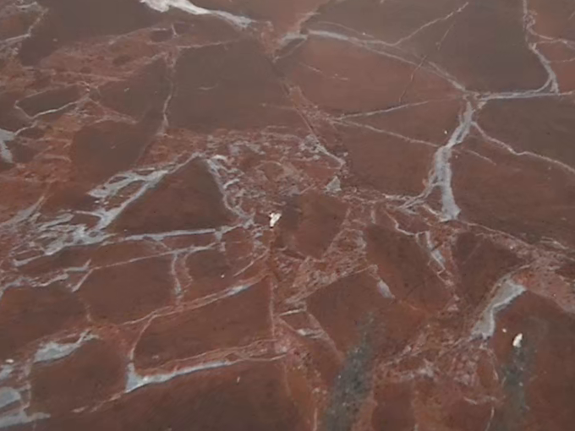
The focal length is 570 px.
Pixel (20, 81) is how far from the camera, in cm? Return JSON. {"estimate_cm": 29}
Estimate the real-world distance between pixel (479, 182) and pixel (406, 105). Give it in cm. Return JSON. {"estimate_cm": 6}
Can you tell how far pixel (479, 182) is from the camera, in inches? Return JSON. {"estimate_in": 9}
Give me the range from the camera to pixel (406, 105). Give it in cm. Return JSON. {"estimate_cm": 27}
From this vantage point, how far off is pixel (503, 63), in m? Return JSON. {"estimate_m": 0.29}
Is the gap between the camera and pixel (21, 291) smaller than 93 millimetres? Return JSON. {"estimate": false}
